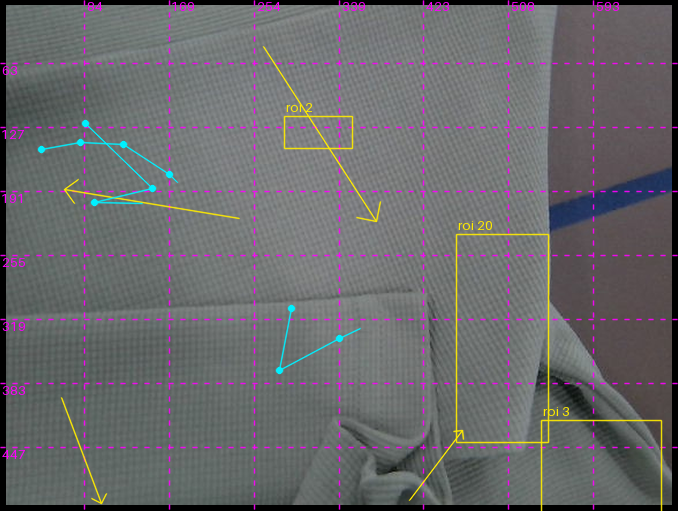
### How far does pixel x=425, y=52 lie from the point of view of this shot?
It's about 21.4 cm away.

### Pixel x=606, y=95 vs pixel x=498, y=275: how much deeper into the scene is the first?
My estimate is 4.4 cm.

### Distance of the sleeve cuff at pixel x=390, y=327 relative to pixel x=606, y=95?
It's about 14.5 cm.

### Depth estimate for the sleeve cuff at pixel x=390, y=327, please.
The camera is 18.7 cm from the sleeve cuff at pixel x=390, y=327.

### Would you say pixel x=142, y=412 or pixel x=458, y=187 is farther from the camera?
I think pixel x=458, y=187.

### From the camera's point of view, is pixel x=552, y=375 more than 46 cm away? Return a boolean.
False

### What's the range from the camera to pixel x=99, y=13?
The camera is 19.3 cm from pixel x=99, y=13.

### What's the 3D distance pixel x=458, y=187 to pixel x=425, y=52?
About 5.8 cm apart.

